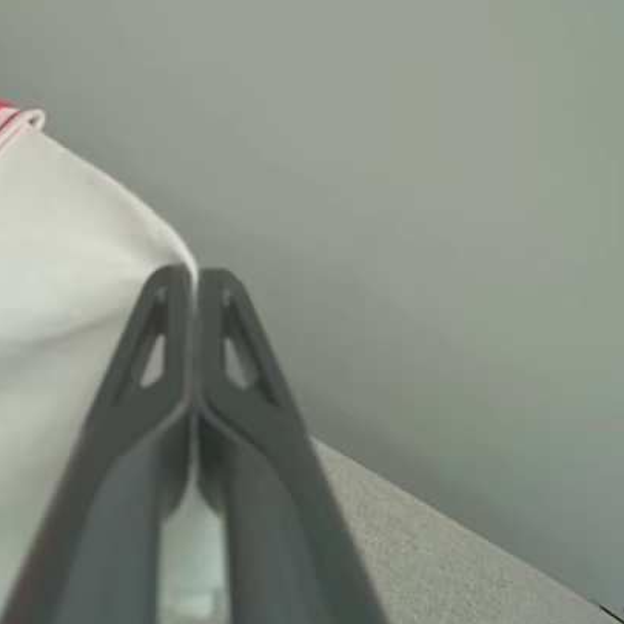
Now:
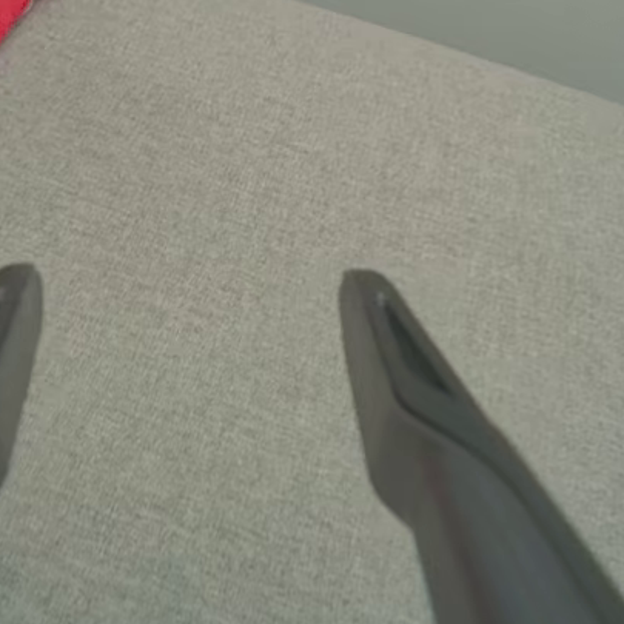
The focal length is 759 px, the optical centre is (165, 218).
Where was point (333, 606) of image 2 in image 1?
out of view
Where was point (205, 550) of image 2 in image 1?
out of view
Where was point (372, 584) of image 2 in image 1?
out of view
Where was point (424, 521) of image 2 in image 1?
on the gripper
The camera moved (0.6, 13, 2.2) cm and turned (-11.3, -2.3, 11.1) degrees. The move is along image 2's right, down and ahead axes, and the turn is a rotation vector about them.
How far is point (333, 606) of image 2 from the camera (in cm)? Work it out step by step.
Same point in image 1: out of view, so can't triangulate
Estimated depth ≈ 21.2 cm
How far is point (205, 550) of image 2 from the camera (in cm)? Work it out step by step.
Same point in image 1: out of view, so can't triangulate
Estimated depth ≈ 21.5 cm
